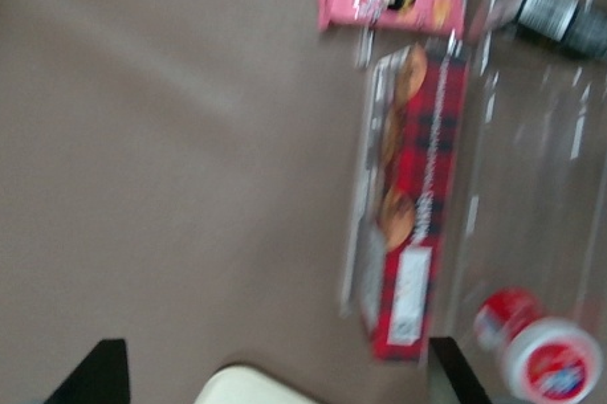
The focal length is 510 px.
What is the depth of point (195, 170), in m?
0.482
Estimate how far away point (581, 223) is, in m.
0.482
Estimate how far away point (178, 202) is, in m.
0.487
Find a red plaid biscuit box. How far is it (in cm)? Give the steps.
Pixel: (419, 81)
Edge pixels: (379, 358), (424, 47)
Size in the image = sqrt((424 - 379)^2 + (358 - 47)^2) = 314 px
Physical size: about 23.4 cm
Distance from the camera = focal length * physical size / size in the image = 510 * 23.4 / 314 = 38.0 cm
